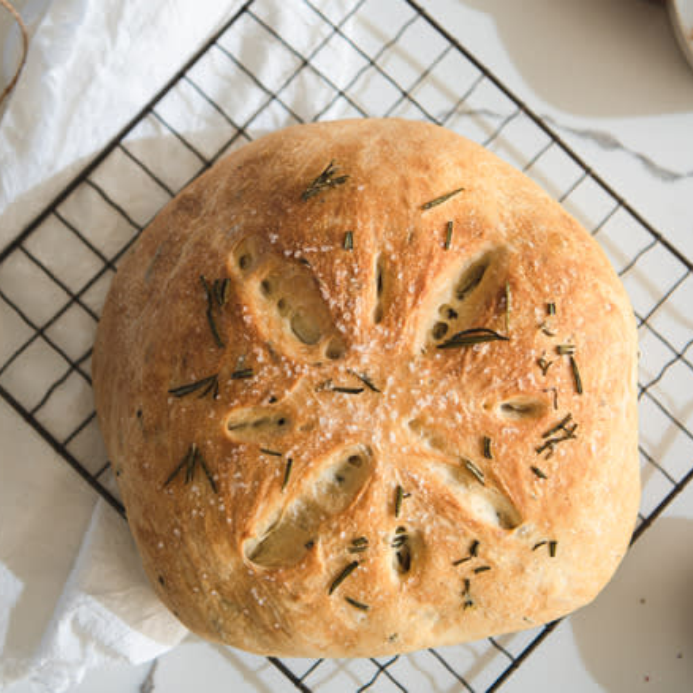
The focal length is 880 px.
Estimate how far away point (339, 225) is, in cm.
32.0
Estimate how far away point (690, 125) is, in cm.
44.1
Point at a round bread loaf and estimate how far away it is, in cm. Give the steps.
Pixel: (369, 396)
Edges: (127, 258), (625, 543)
Apparent size = √((625 − 127)² + (543 − 258)²) = 574 px
Physical size ≈ 20.8 cm
Distance = focal length × physical size / apparent size = 880 × 20.8 / 574 = 31.9 cm
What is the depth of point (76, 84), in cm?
39.3
